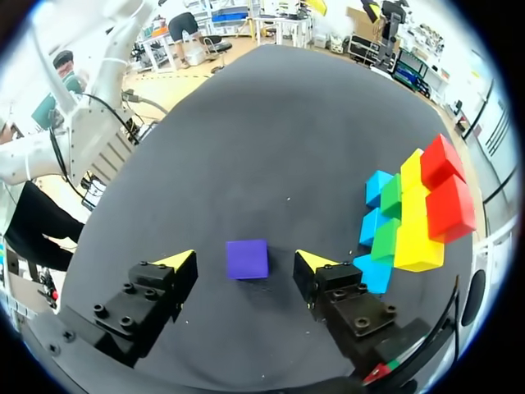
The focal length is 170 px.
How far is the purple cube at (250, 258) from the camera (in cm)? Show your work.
Physical size ~ 2.9 cm
Opposite edges: (227, 260), (267, 258)
Apparent size = sqrt((267 - 227)**2 + (260 - 258)**2) = 40 px
Distance from the camera = focal length * physical size / apparent size = 170 * 2.9 / 40 = 12.3 cm
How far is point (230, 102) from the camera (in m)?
0.258
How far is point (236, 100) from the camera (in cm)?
25.9
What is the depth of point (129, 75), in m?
2.801
